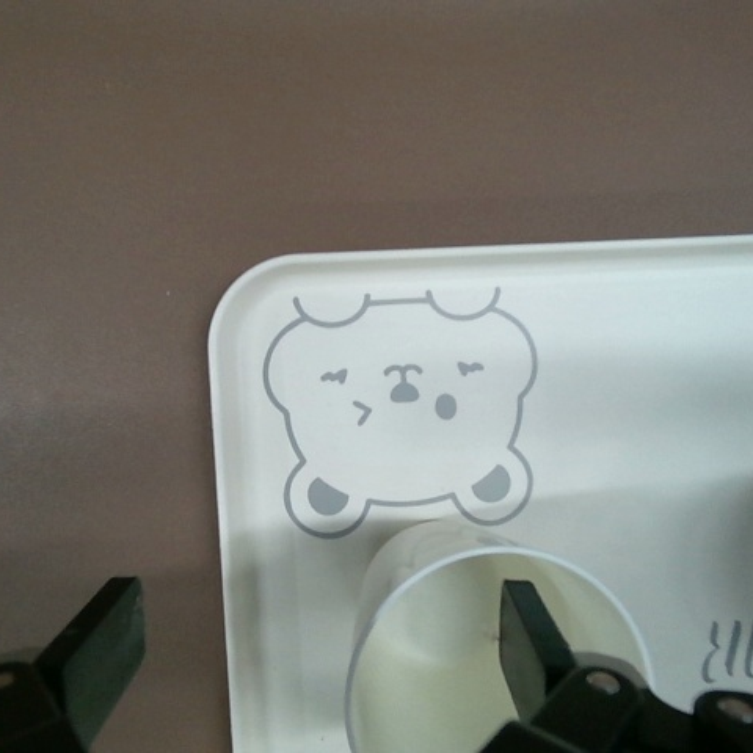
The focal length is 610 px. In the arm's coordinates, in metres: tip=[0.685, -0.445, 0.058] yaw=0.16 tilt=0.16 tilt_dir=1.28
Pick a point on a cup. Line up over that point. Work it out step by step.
Cup: pixel (425, 681)
Going straight down, the gripper lands at: (321, 560)
Error right in the picture ≈ 0.038 m
Error up in the picture ≈ -0.046 m
Picture right, in the arm's axes = (cos(yaw), sin(yaw)) = (cos(0.16), sin(0.16)) = (0.987, 0.159)
Picture up, in the arm's axes = (-sin(yaw), cos(yaw)) = (-0.159, 0.987)
Move = error right · picture right + error up · picture up = 0.038 · (0.987, 0.159) + (-0.046) · (-0.159, 0.987) = (0.045, -0.039) m
Goal = tip + move = (0.685, -0.445) + (0.045, -0.039) = (0.730, -0.484) m
Distance to move = √(0.045² + (-0.039)²) = 0.060 m
Lined up already (within 0.02 m)? 0.060 ≥ 0.02, so no
